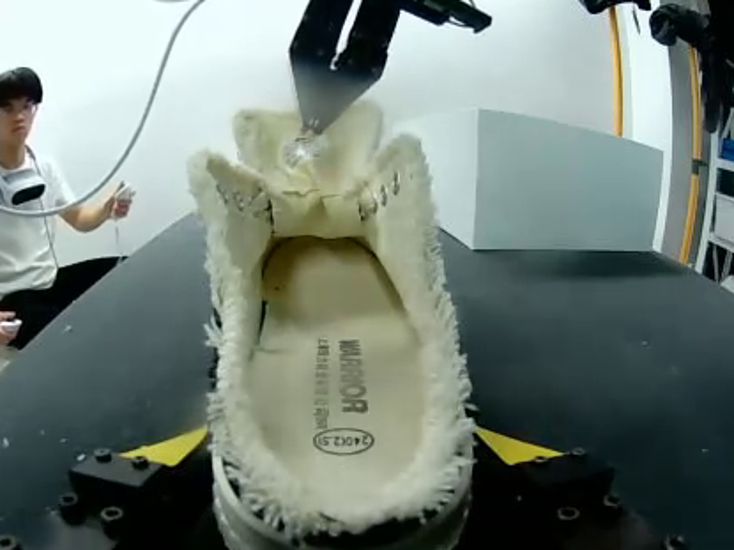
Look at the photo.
Question: Need depth of the spot at (469,165) from the camera. (Unit: centimeters) Tell me briefly.
Answer: The spot at (469,165) has a depth from the camera of 35.3 centimeters.

Question: Need depth of the spot at (543,91) from the camera. (Unit: centimeters) Tell me briefly.
Answer: The spot at (543,91) has a depth from the camera of 112.5 centimeters.

Question: Need depth of the spot at (533,386) from the camera. (Unit: centimeters) Tell me briefly.
Answer: The spot at (533,386) has a depth from the camera of 15.9 centimeters.

